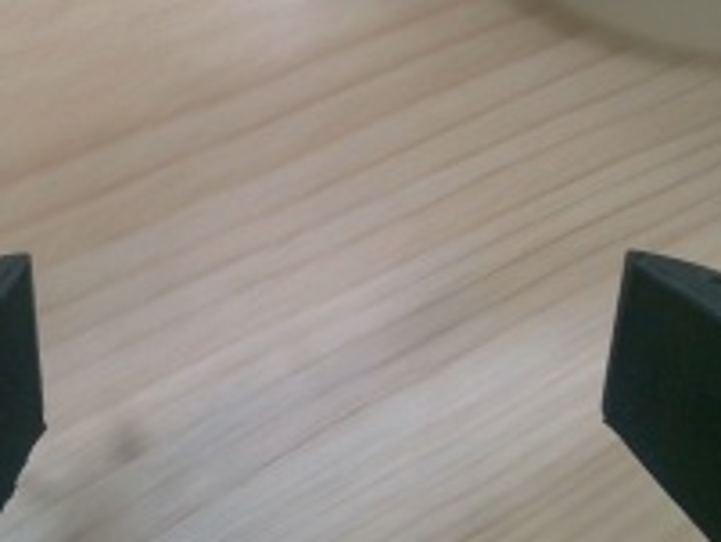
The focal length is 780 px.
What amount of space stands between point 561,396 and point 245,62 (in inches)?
3.90

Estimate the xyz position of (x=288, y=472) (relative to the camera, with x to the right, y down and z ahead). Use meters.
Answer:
(-0.013, 0.035, 0.136)

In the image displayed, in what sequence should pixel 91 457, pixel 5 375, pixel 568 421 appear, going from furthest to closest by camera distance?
pixel 568 421
pixel 91 457
pixel 5 375

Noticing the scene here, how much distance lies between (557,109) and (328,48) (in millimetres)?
55

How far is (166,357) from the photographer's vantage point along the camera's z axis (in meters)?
0.142

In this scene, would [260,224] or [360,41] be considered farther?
[360,41]

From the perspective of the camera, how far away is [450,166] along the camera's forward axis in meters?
0.174

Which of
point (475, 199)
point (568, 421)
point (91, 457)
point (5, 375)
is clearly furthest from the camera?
point (475, 199)

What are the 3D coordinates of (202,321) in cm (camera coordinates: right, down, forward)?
(-3.0, 1.0, 14.6)

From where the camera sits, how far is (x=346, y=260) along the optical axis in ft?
0.520

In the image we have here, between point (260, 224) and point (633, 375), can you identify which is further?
point (260, 224)

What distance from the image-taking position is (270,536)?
131 millimetres

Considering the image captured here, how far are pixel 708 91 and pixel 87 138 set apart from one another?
14.6cm

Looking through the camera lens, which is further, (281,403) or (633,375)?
(281,403)

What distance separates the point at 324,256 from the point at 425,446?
0.137 feet

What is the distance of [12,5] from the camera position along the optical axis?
0.569 ft

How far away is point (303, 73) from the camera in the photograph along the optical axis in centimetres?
17.9

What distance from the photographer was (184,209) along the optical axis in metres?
0.156

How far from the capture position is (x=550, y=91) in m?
0.190

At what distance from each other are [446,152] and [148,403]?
85 mm

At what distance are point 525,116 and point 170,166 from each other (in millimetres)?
82

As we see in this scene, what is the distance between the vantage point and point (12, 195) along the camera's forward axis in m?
0.150

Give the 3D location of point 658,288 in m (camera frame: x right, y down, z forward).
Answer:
(0.034, 0.002, 0.096)
